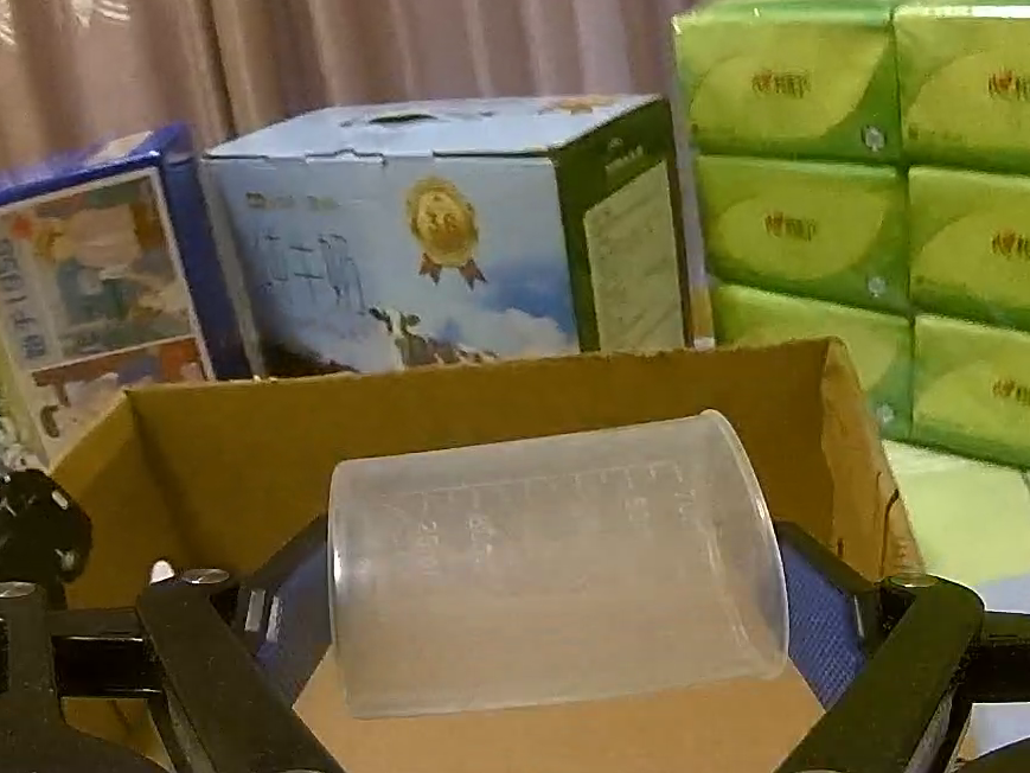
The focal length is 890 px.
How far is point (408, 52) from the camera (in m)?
1.390
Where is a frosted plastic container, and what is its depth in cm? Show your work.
Pixel: (596, 561)
Edges: (331, 596), (774, 539)
Span in pixels = √((774 − 331)² + (596 − 539)²) = 447 px
Physical span ≈ 6.3 cm
Distance from the camera = focal length × physical span ÷ span in pixels = 890 × 6.3 ÷ 447 = 12.5 cm
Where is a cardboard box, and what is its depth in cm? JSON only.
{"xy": [491, 229], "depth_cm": 42.2}
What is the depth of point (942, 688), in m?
0.071
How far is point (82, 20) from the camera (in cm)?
134.3
